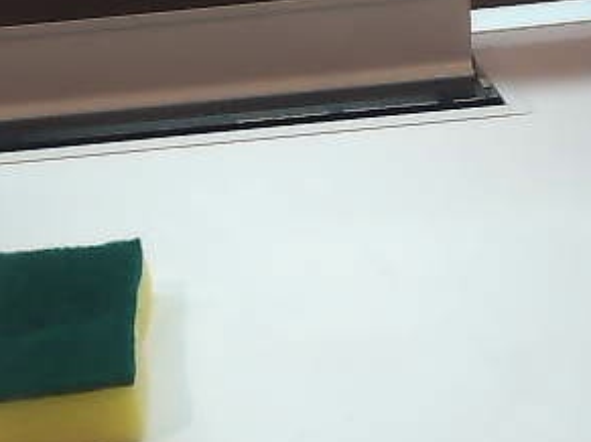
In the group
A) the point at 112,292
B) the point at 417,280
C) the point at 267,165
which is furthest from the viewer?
the point at 267,165

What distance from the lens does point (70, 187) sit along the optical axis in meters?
0.533

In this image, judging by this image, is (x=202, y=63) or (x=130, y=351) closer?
(x=130, y=351)

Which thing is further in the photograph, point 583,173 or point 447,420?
point 583,173

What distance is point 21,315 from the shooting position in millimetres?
376

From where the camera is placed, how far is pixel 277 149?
22.04 inches

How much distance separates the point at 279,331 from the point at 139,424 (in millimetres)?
81

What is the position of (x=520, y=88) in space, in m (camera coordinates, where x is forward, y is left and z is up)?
(0.616, -0.150, 0.089)

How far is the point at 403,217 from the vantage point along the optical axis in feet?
1.553

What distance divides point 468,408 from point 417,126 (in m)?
0.260

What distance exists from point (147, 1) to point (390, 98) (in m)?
0.197

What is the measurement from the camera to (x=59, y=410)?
329 millimetres

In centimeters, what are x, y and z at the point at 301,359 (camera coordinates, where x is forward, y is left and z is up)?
(37.8, -0.2, -5.7)

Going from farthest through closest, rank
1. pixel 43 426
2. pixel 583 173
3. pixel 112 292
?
pixel 583 173
pixel 112 292
pixel 43 426

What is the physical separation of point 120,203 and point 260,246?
9.7cm

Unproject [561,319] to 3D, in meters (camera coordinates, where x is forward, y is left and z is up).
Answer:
(0.390, -0.110, -0.041)

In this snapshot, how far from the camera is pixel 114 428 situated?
0.336m

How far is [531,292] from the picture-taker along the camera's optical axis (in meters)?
0.407

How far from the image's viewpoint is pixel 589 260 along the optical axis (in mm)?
427

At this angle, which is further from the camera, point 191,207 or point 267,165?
point 267,165

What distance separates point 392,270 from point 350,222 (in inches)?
2.04

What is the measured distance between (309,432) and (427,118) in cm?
29.1

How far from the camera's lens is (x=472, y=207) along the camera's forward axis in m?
0.479
